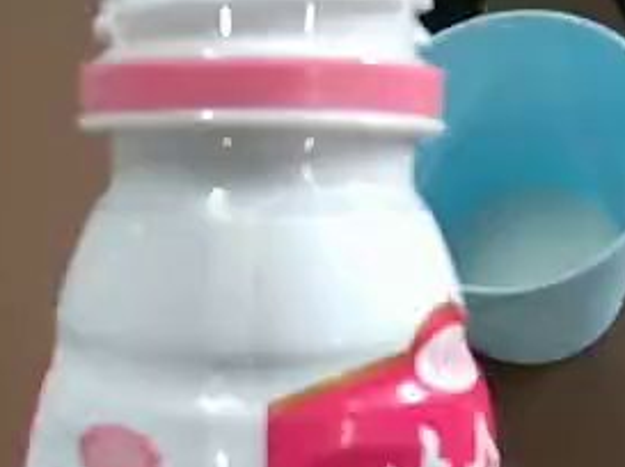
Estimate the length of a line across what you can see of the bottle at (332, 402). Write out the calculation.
Real size ~ 4.9 cm
Edges: (40, 402), (491, 402)
Apparent size = 491 - 40 = 451 px
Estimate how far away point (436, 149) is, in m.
0.25
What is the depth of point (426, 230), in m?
0.10
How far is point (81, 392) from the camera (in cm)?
9.3
